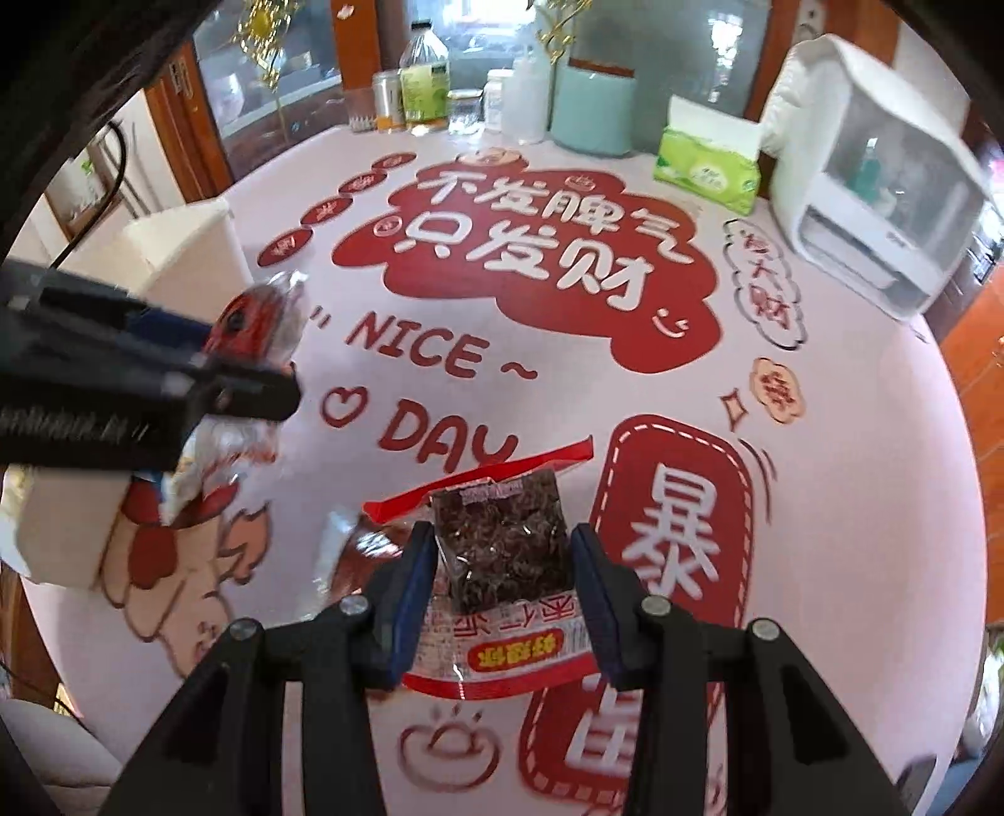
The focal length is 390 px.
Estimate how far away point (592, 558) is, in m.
0.095
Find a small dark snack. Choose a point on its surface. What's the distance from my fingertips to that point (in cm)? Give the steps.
Where the fingertips would meet: at (506, 538), depth ≈ 12.9 cm
Small dark snack: at (503, 536), depth ≈ 10.6 cm
Forward = object depth - fingertip depth = 10.6 - 12.9 = -2.3 cm
Right of the fingertips ≈ -0.1 cm
Down from the fingertips ≈ -0.7 cm
Total distance = √(forward² + right² + down²) = √((-2.3)² + (-0.1)² + (-0.7)²) = 2.4 cm
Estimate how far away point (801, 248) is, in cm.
30.7
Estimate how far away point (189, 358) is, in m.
0.080
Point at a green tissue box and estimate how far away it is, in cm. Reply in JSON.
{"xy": [688, 162], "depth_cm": 33.0}
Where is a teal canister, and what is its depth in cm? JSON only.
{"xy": [608, 114], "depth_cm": 34.0}
